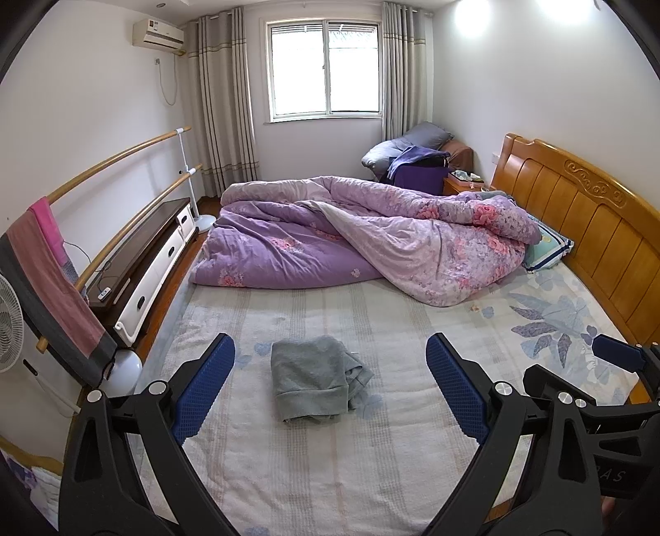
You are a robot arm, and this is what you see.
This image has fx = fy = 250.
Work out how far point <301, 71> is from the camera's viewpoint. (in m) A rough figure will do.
Around 2.49 m.
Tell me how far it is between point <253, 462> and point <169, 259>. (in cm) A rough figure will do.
Approximately 183 cm.
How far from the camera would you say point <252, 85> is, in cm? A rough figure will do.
It's roughly 243 cm from the lens.
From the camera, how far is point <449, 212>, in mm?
It's roughly 1081 mm from the lens.
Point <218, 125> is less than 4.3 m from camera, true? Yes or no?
Yes
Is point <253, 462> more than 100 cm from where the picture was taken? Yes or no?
No
